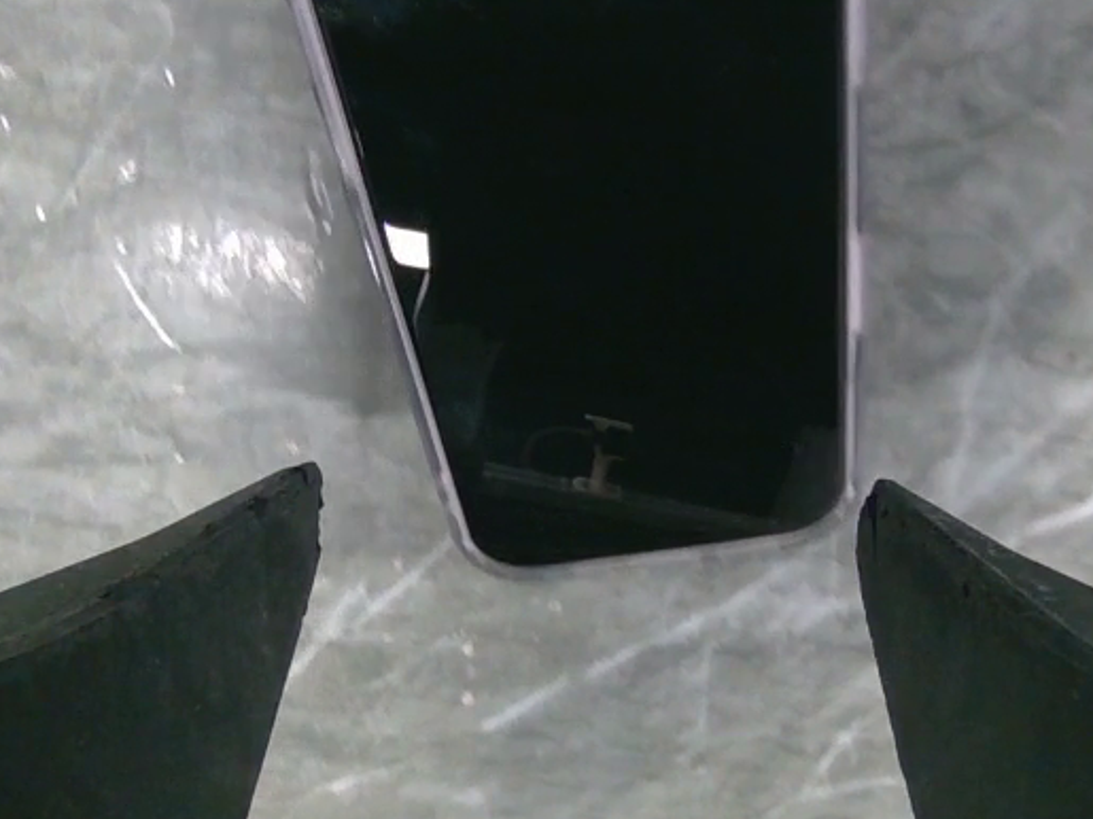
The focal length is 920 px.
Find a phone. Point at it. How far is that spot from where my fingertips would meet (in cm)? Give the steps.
Where the fingertips would meet: pixel (588, 493), depth ≈ 14.9 cm
Phone: pixel (580, 28), depth ≈ 12.7 cm
Forward = object depth - fingertip depth = 12.7 - 14.9 = -2.2 cm
Right of the fingertips ≈ 0.0 cm
Down from the fingertips ≈ -6.7 cm
Total distance = sqrt(forward^2 + right^2 + down^2) = sqrt((-2.2)^2 + 0.0^2 + (-6.7)^2) = 7.1 cm
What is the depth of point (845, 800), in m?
0.233
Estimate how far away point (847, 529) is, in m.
0.184
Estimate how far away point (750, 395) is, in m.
0.159
